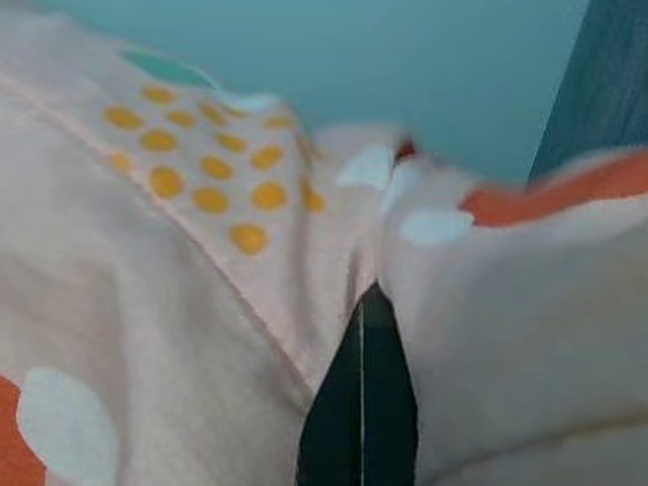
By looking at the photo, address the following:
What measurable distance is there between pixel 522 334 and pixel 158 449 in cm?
5.0

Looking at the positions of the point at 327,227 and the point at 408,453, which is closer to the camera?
the point at 408,453

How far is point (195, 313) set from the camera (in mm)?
103

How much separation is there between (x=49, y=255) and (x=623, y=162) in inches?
3.76

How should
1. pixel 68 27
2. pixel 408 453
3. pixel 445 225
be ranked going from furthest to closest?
pixel 68 27 > pixel 445 225 > pixel 408 453

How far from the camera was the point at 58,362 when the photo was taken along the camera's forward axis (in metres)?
0.108

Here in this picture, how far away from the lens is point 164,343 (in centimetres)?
9.8

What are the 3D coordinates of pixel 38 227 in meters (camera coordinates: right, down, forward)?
(-0.050, -0.003, 0.115)

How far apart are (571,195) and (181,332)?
6.2 centimetres

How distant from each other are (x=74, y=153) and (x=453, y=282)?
0.248 ft

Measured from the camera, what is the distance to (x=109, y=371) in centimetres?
10.4

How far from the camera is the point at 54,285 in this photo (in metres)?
0.112

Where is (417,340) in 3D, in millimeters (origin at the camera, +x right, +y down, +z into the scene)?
(13, 13, 85)

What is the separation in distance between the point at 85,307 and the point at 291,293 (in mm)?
34

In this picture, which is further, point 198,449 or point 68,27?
point 68,27

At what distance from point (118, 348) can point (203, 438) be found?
0.89 inches

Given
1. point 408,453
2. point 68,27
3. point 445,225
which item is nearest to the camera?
point 408,453

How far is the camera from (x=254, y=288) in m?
0.109

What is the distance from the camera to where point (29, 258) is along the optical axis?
0.115 metres

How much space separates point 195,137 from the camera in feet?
0.425

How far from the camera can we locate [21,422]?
0.106 metres

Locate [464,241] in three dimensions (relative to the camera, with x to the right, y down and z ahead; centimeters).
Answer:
(2.1, 0.0, 9.6)
